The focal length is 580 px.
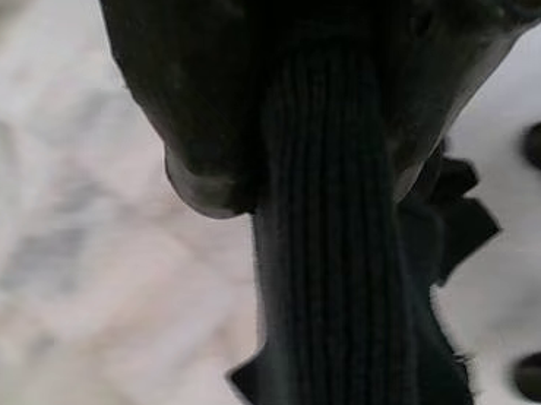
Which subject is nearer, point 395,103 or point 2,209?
point 395,103

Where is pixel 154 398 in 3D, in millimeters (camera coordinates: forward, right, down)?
(814, -170, 285)

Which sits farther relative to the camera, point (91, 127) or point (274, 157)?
point (91, 127)

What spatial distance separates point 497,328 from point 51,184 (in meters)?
0.625

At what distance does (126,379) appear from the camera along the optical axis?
32.26 inches

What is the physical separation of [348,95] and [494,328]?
711mm

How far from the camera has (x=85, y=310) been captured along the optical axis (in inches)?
32.38

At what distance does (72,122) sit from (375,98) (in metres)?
0.807

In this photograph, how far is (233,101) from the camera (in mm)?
66

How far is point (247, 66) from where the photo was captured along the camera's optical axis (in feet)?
0.206

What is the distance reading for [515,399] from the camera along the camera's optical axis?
2.307 feet

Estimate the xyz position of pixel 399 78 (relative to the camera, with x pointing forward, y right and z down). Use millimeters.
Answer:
(66, 14, -14)

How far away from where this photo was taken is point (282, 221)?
6.0 centimetres

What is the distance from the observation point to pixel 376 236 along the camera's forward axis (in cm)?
5.8

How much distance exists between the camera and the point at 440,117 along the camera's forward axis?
0.235ft

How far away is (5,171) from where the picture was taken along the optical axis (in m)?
0.832

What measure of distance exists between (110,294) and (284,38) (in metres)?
0.800

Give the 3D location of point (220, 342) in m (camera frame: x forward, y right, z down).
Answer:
(0.792, -0.071, 0.196)

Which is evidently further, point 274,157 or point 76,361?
point 76,361

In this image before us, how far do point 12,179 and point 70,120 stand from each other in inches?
4.98
